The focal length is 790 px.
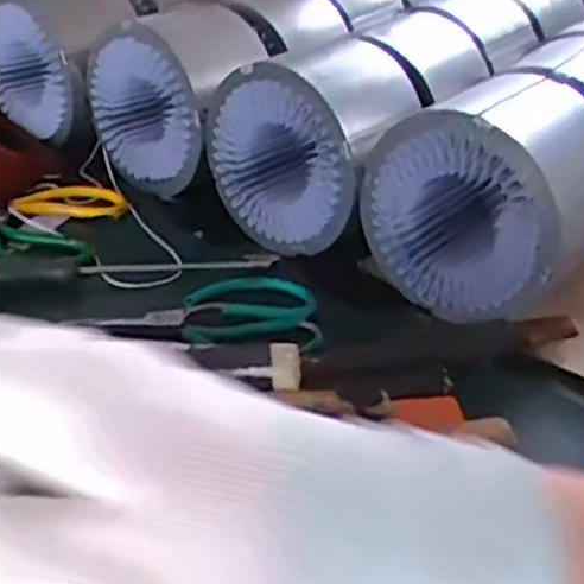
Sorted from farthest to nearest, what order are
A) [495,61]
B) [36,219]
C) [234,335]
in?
1. [495,61]
2. [36,219]
3. [234,335]

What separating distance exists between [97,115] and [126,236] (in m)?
0.15

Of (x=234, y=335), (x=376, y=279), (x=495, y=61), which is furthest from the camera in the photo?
(x=495, y=61)

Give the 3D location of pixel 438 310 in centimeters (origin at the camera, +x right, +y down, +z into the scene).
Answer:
(11.2, 1.4, 60.5)

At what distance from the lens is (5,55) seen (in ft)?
2.74

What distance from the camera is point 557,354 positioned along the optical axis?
0.57m

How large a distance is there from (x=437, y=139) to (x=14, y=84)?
1.641 feet

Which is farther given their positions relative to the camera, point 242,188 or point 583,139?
point 242,188

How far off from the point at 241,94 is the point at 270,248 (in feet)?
0.44

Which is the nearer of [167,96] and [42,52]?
[167,96]

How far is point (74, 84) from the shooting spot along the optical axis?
77.2 cm

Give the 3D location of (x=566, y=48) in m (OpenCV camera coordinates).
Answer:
(0.234, -0.208, 0.682)

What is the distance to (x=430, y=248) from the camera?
578 mm

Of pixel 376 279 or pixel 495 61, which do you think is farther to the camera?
pixel 495 61

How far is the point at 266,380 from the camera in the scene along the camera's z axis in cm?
47.2

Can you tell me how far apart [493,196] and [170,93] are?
1.020 ft

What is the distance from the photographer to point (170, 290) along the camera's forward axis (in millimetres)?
634

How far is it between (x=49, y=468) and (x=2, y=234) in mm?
571

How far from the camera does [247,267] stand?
2.151ft

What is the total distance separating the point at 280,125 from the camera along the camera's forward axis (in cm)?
61.9

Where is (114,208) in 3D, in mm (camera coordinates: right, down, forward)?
(-165, -77, 727)

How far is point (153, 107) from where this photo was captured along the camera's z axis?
71.6cm

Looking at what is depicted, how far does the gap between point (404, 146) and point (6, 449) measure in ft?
1.47
